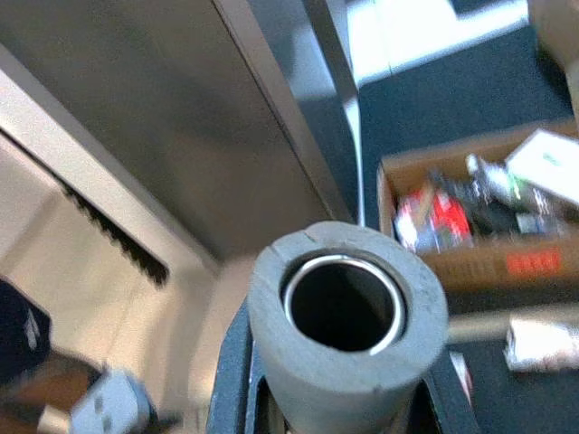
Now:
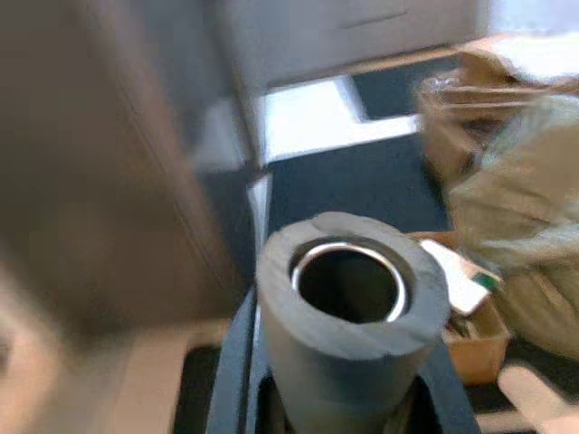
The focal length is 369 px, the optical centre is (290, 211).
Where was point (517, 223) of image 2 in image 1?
out of view
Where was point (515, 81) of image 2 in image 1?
out of view
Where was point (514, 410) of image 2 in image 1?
out of view
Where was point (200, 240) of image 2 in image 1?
[310, 168]
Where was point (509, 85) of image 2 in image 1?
out of view
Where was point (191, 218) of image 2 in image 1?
[299, 149]
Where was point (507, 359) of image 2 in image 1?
out of view
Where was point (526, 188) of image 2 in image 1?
out of view
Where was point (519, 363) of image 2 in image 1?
out of view
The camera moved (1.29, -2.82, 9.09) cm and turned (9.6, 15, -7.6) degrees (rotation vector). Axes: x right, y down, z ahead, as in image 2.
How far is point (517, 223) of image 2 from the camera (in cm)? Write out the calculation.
Same point in image 1: out of view, so can't triangulate
Depth by eye ≈ 72.5 cm
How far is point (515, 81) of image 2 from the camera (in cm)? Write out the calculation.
Same point in image 1: out of view, so can't triangulate
Depth by eye ≈ 100.3 cm
